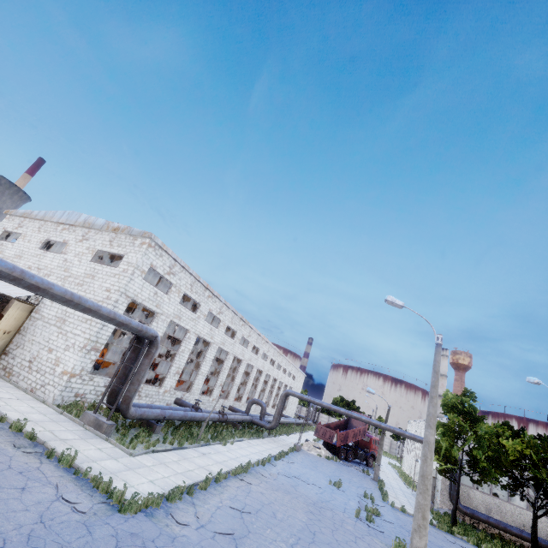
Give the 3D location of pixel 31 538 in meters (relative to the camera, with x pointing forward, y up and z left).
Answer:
(6.00, -5.78, 5.31)

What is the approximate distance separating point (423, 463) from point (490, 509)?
948 inches

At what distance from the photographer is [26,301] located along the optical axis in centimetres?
1842

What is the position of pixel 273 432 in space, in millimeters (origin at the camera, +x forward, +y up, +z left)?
(35219, -20416, 55)

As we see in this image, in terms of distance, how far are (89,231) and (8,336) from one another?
8746 millimetres

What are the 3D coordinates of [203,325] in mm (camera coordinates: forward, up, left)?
(26703, -5049, 6884)

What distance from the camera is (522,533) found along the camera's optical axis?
21.7 m

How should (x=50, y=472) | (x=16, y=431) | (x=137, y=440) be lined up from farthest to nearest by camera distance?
(x=137, y=440), (x=16, y=431), (x=50, y=472)

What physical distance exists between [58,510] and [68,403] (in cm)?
1082

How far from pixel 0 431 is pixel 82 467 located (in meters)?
3.64

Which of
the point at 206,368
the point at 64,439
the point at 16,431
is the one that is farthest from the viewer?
the point at 206,368

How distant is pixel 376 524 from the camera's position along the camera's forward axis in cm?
1495

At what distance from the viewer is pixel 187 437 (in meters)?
17.4

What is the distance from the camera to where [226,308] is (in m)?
30.1

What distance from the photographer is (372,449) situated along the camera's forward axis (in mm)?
36219

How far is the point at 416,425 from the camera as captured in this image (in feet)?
137

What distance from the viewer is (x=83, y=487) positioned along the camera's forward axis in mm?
8492

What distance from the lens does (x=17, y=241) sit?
77.6ft

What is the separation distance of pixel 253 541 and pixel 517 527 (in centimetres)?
2763

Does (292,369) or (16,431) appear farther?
(292,369)

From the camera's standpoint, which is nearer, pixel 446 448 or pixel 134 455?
pixel 134 455

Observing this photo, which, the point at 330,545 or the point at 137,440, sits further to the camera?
the point at 137,440

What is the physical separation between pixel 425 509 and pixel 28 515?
11.6 metres
